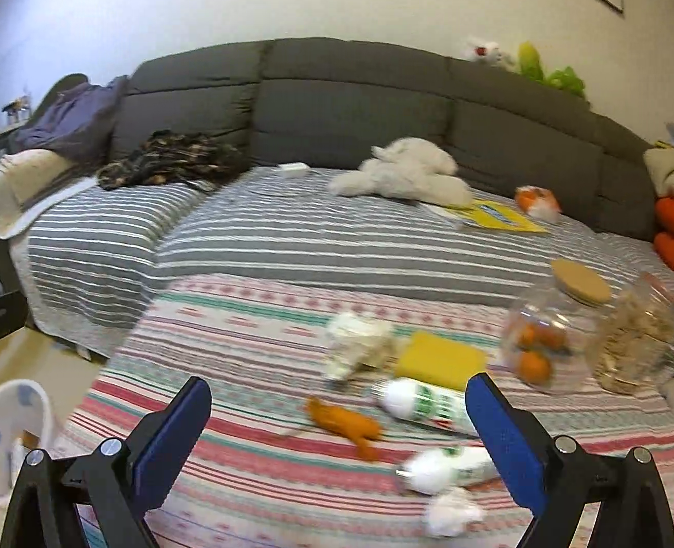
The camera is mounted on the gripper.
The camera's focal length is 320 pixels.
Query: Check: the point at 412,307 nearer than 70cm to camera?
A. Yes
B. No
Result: A
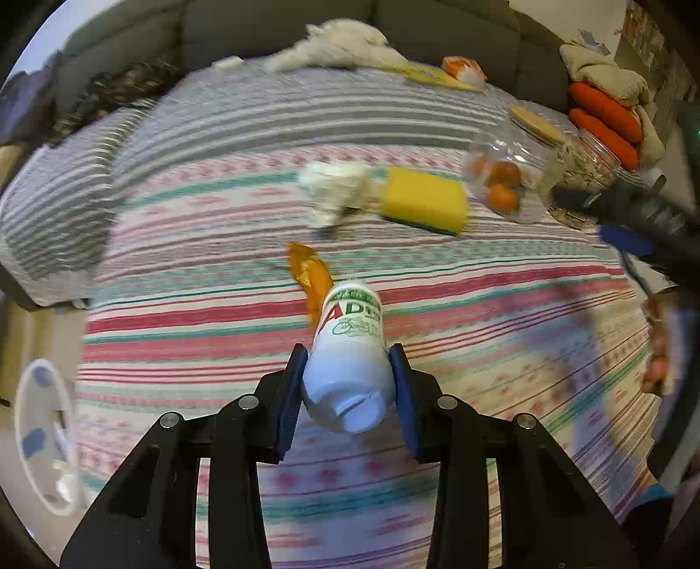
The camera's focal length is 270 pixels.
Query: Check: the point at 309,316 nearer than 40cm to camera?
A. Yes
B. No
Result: A
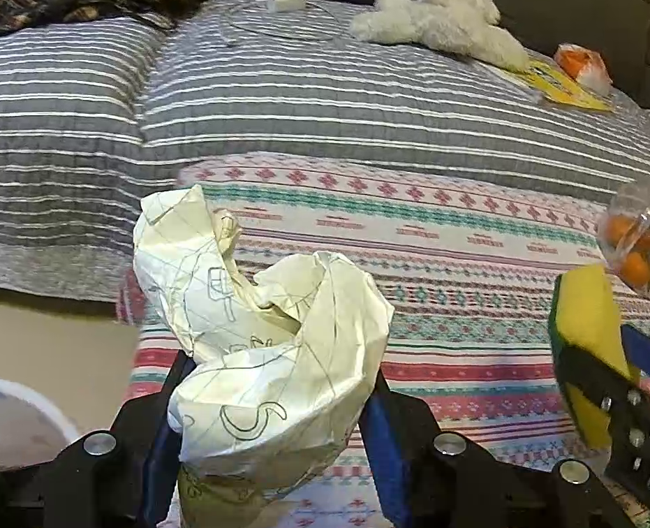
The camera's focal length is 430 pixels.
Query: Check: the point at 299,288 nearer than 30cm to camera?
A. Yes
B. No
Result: A
